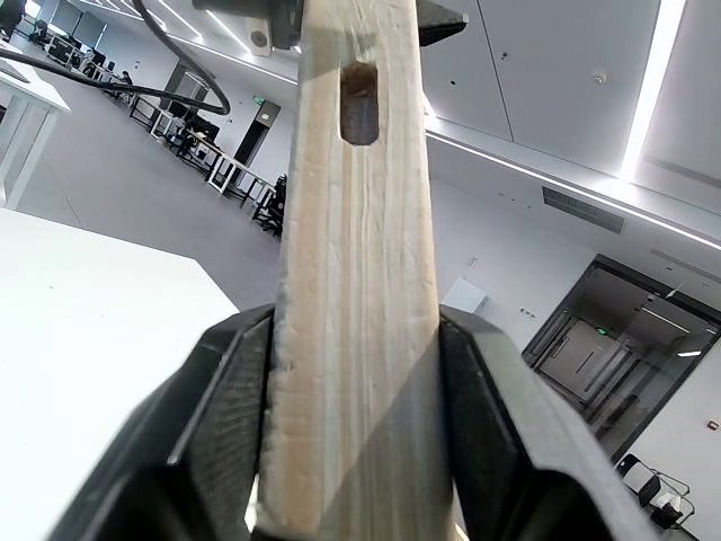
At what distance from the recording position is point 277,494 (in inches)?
2.71

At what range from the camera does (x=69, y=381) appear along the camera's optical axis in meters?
0.337

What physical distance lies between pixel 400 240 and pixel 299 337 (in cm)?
3.6

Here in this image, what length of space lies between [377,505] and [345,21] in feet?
0.462

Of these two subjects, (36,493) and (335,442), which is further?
(36,493)

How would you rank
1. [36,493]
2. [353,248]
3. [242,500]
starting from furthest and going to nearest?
[36,493], [353,248], [242,500]

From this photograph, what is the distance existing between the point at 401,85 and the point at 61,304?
502 mm

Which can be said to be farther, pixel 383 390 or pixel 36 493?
pixel 36 493

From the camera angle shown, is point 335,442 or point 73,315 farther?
point 73,315

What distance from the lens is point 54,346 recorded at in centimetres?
36.2

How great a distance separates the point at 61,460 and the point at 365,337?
12.88 inches

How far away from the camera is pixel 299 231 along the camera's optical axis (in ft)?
0.292

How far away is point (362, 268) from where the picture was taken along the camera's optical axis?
8.7cm

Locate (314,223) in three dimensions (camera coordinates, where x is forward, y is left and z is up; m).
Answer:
(0.090, 0.012, 0.017)

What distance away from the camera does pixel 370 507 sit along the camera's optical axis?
70 mm

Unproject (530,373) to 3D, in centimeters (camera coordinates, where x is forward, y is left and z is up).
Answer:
(6.0, -3.0, -1.5)

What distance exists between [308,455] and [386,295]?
4.0 cm

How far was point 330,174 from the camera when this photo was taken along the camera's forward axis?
9.5cm

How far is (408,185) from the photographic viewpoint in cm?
9.5

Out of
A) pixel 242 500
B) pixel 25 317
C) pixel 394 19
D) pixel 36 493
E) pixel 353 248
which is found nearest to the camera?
pixel 242 500

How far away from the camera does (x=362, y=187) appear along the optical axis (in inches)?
3.72

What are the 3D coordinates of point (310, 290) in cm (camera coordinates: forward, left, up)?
(8.3, 1.2, 0.0)
